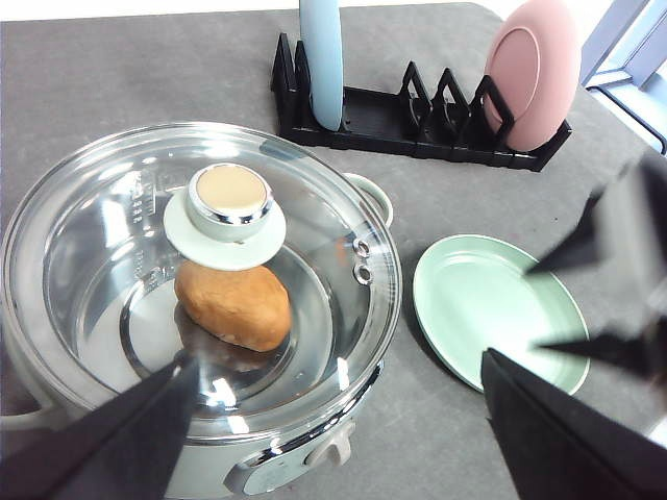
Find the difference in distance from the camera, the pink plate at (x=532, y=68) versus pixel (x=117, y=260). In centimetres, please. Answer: About 22.9 centimetres further away.
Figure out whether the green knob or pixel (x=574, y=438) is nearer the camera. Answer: Pixel (x=574, y=438), it seems.
